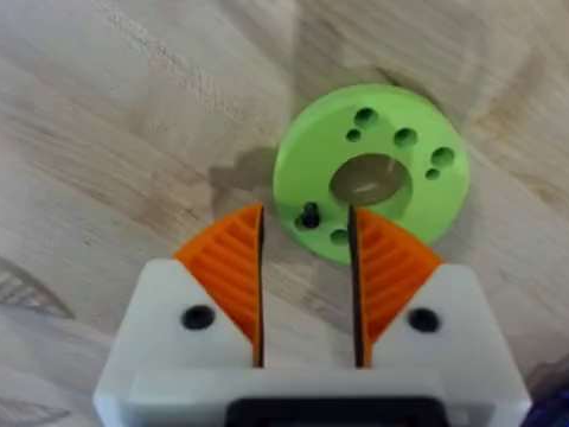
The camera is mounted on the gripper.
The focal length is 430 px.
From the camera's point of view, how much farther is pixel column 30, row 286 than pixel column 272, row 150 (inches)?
About 2.1 in
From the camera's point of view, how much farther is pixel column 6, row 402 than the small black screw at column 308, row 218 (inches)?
About 4.8 in
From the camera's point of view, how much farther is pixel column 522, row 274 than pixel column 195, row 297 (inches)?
About 3.4 in
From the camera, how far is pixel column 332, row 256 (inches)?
About 8.5 in
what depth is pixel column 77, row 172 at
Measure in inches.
About 8.6 in
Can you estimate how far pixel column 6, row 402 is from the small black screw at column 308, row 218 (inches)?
About 10.9 in
